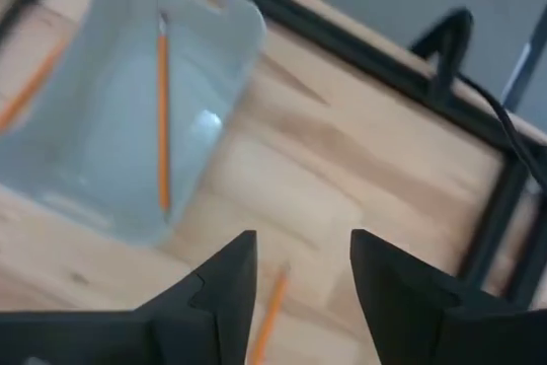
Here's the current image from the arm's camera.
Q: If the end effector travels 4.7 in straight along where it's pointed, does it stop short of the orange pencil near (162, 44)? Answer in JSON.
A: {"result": true}
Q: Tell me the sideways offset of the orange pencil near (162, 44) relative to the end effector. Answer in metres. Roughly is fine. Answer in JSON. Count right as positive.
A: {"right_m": -0.11}
